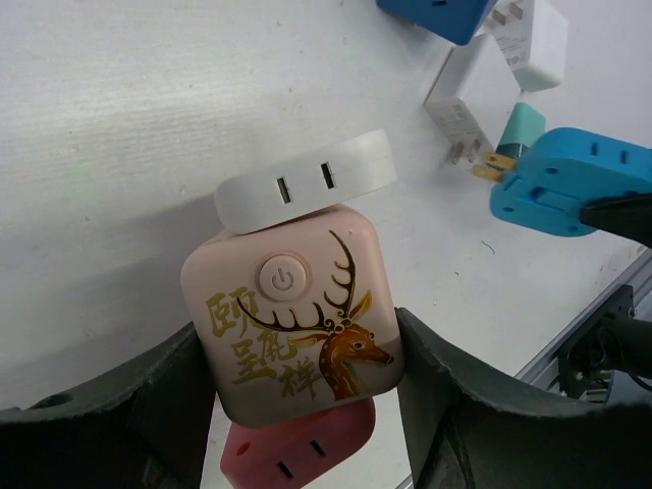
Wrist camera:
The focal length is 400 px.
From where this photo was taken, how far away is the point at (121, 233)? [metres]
0.156m.
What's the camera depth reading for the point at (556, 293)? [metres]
0.407m.
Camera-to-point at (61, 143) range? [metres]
0.141m.
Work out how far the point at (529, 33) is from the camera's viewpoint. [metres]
0.276m.
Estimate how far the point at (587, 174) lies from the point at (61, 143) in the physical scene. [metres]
0.209m.
